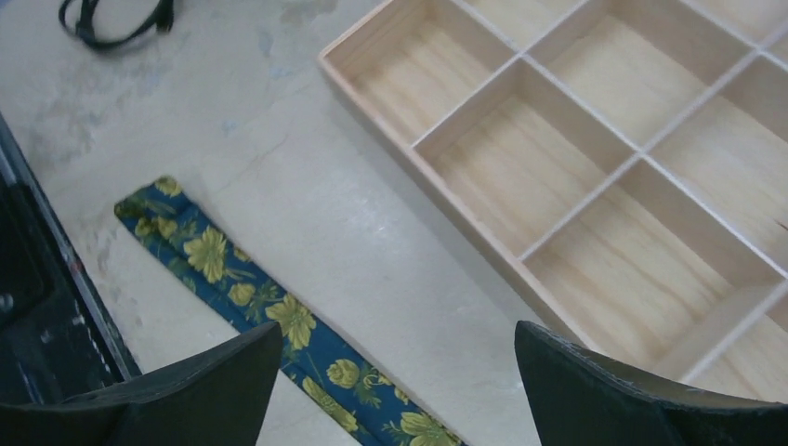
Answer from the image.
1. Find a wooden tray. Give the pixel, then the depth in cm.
(x=466, y=224), 28.3 cm
